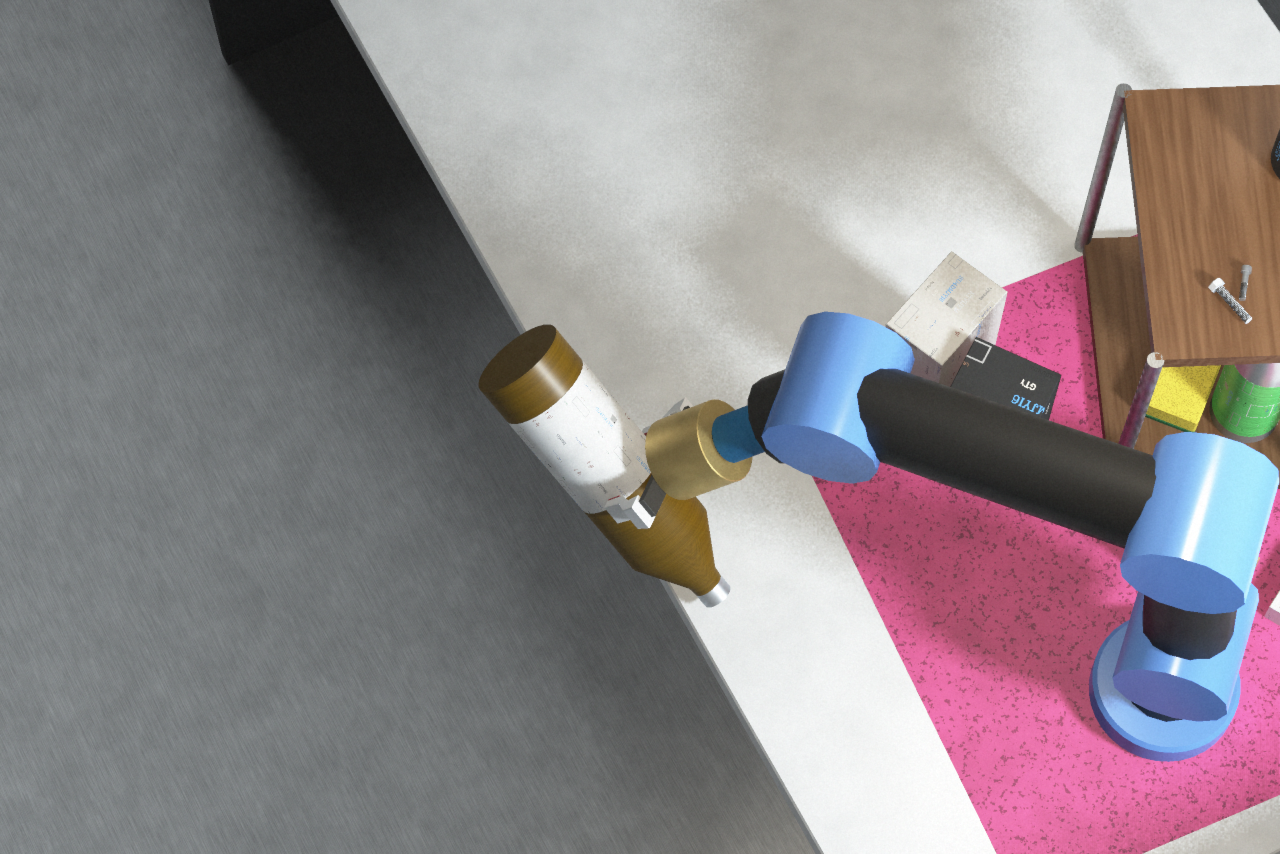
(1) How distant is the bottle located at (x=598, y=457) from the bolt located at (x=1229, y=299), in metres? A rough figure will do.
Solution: 0.6 metres
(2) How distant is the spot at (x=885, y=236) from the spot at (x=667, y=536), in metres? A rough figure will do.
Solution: 0.4 metres
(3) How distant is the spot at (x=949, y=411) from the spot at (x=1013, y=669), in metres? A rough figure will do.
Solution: 0.4 metres
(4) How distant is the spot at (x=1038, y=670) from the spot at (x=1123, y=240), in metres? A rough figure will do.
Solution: 0.5 metres
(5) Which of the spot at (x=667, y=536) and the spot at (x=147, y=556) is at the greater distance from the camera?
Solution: the spot at (x=147, y=556)
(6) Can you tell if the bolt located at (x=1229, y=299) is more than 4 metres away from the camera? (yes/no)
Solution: no
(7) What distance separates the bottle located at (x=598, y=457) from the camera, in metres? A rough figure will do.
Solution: 2.8 metres
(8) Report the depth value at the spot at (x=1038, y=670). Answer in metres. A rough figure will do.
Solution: 2.9 metres
